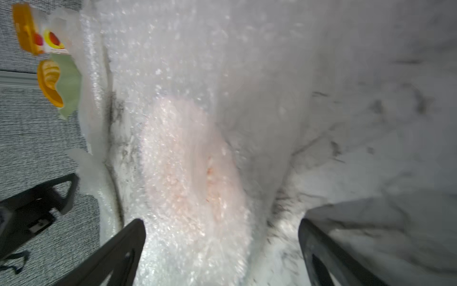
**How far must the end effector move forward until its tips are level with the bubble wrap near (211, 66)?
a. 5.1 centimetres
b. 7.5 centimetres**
b

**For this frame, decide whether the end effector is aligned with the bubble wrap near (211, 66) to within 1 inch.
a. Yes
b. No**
b

